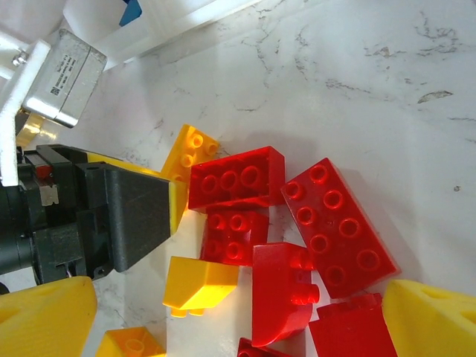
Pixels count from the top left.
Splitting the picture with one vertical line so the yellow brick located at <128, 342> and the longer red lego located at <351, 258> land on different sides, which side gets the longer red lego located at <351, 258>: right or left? right
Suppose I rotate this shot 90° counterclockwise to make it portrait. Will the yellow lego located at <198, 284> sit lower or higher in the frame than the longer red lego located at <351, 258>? lower
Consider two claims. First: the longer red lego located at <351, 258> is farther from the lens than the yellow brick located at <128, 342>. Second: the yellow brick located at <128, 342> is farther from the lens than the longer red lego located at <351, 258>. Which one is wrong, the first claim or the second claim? the first claim
